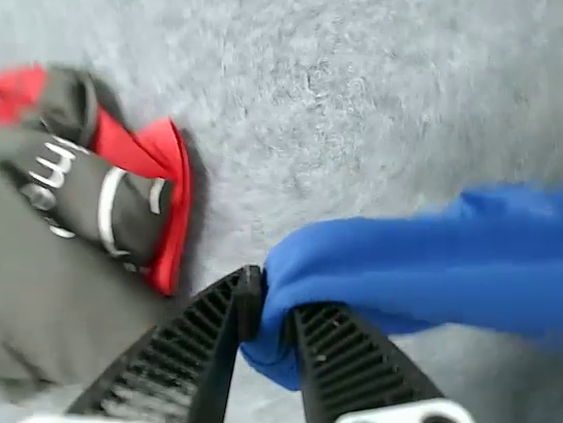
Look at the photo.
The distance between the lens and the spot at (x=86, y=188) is 246 millimetres.
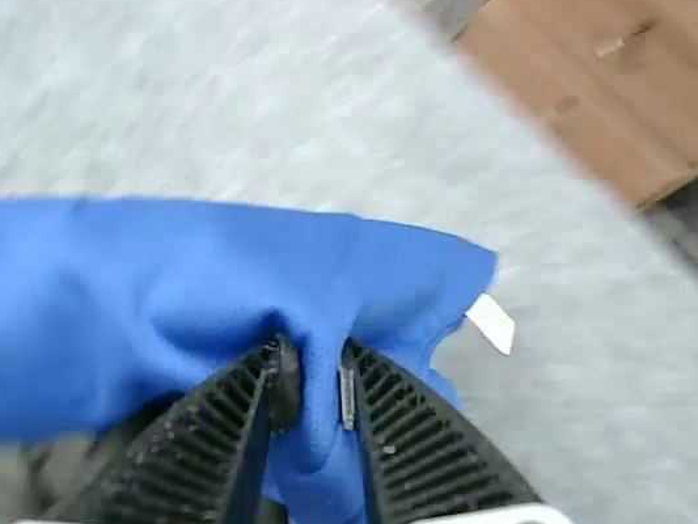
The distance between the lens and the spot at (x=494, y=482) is 88 millimetres.
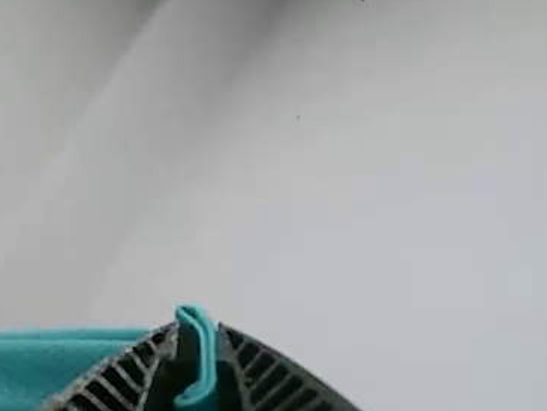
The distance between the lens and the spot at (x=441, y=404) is 541 millimetres.
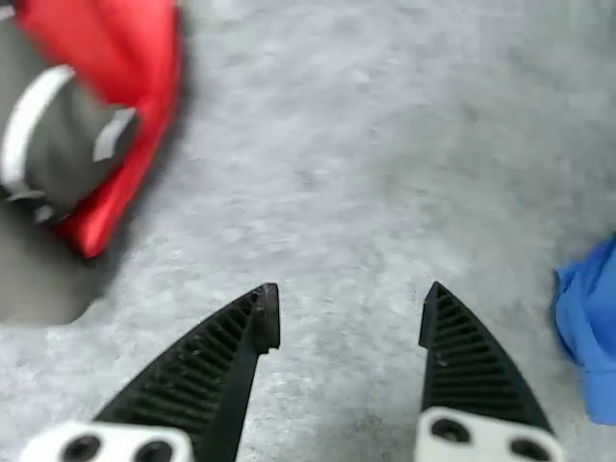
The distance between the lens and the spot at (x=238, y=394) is 99 millimetres.
